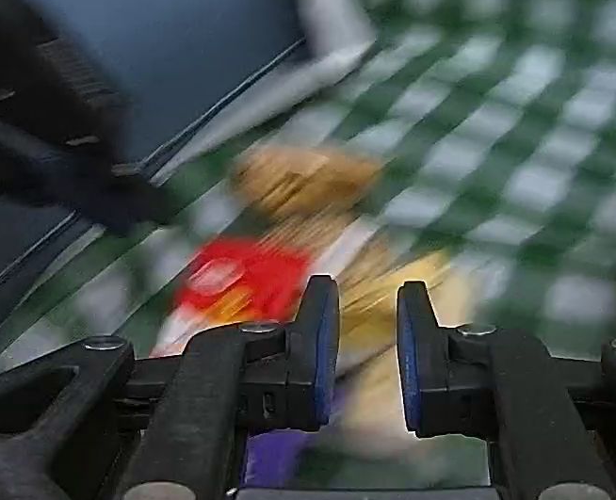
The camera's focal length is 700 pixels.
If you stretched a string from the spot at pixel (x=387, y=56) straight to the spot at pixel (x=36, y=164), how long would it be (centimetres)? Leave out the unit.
42.4

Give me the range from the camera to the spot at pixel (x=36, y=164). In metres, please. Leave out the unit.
0.233

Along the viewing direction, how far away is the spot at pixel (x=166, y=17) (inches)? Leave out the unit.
17.3

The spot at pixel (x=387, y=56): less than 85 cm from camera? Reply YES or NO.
YES

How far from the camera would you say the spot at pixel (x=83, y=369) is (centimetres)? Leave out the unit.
8.8

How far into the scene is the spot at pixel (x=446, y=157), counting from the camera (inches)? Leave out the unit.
18.6

